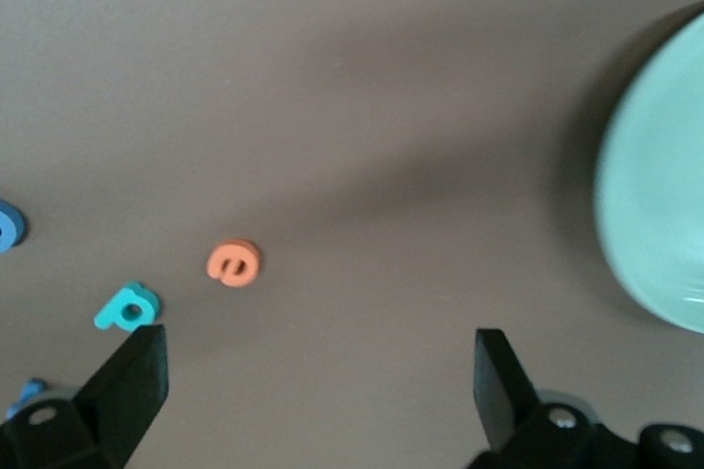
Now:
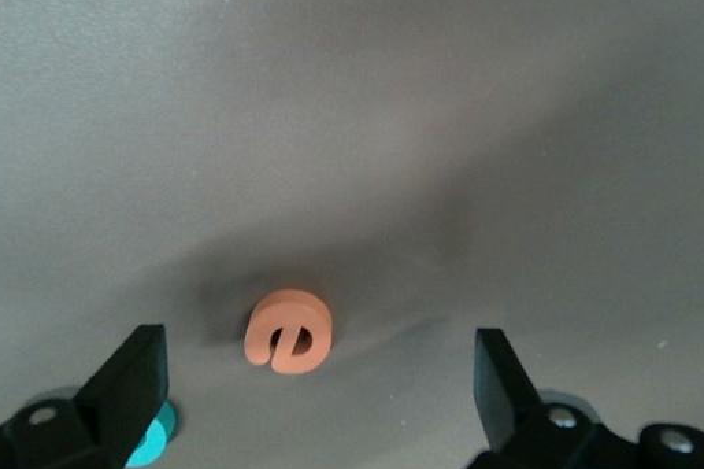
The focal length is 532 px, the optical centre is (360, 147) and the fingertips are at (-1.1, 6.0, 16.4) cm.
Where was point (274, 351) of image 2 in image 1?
[224, 272]
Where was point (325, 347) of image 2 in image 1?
[254, 272]
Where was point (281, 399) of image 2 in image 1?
[224, 301]
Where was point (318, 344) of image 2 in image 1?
[250, 271]
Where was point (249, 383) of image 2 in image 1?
[207, 289]
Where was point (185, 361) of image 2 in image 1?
[172, 275]
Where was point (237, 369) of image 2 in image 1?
[201, 280]
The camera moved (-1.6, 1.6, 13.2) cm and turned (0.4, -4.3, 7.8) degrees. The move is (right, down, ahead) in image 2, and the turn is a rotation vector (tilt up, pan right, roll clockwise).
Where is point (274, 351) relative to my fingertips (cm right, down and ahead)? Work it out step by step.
In image 1: (224, 272)
Lens distortion: small
Corrected for the turn = (224, 272) rotated by (-0.4, 4.3, -7.8) degrees = (284, 288)
Disparity in y = 288 - 351 = -63 px
Pixels from centre = 288 - 147 = 141 px
Depth = (focal length * move down - pixels from centre * move ahead) / disparity = (532 * 1.6 - 141 * 13.2) / (-63) = (851.2 - 1861.2) / (-63) = -1010 / (-63) = 16.0 cm
Right of the camera = (x - centre x) * depth / focal length = (274 - 360) * 16.0 / 532 = -2.6 cm
Down from the camera = (y - centre y) * depth / focal length = (351 - 147) * 16.0 / 532 = 6.1 cm
Offset = (right, down, depth) - fingertips = (-2.6, 6.1, 16.0) - (-1.1, 6.0, 16.4) = (-1.5, 0.1, -0.4) cm
Between the fingers? yes
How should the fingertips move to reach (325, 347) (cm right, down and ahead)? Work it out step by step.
In image 1: (254, 272)
Lens distortion: small
Corrected for the turn = (254, 272) rotated by (-0.4, 4.3, -7.8) degrees = (313, 285)
Disparity in y = 285 - 347 = -62 px
Pixels from centre = 285 - 147 = 138 px
Depth = (focal length * move down - pixels from centre * move ahead) / disparity = (532 * 1.6 - 138 * 13.2) / (-62) = (851.2 - 1821.6) / (-62) = -970.4 / (-62) = 15.7 cm
Right of the camera = (x - centre x) * depth / focal length = (325 - 360) * 15.7 / 532 = -1.0 cm
Down from the camera = (y - centre y) * depth / focal length = (347 - 147) * 15.7 / 532 = 5.9 cm
Offset = (right, down, depth) - fingertips = (-1.0, 5.9, 15.7) - (-1.1, 6.0, 16.4) = (0.1, -0.1, -0.7) cm
Between the fingers? yes
